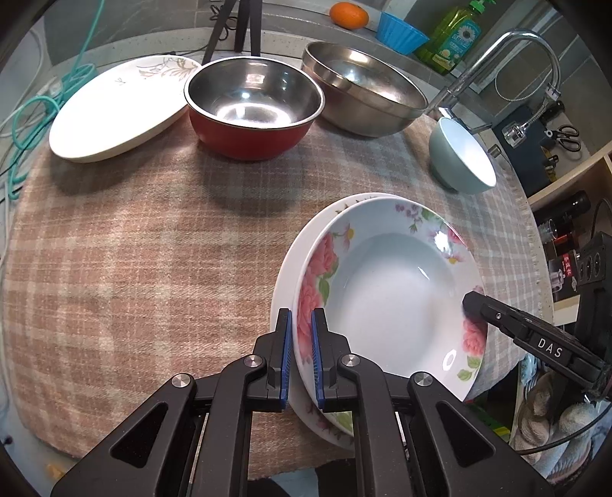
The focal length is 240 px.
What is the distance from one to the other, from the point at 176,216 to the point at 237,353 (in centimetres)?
10.8

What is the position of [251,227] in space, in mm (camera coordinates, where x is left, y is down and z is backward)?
(38, -19, -172)

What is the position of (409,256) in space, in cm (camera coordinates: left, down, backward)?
(-9.0, 0.3, -18.2)

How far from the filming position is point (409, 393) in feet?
0.207

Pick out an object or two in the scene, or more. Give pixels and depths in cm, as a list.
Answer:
- worktop [134,249]: 14.0 cm
- flowered plate [390,291]: 17.3 cm

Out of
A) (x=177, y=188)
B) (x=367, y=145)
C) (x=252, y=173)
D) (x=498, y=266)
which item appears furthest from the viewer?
(x=498, y=266)

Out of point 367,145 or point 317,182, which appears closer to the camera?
point 317,182

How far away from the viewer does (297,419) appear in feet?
0.451

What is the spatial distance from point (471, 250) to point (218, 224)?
0.956 feet

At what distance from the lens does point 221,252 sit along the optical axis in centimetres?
16.0

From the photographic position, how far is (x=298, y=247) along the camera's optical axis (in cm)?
14.0

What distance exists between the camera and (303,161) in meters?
0.202

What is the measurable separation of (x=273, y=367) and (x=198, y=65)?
29.0cm

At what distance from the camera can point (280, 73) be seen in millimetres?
173

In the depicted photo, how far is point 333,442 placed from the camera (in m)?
0.107

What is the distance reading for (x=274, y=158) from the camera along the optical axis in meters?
0.193

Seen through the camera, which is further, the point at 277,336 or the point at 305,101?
the point at 305,101

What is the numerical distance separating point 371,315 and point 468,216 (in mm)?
233
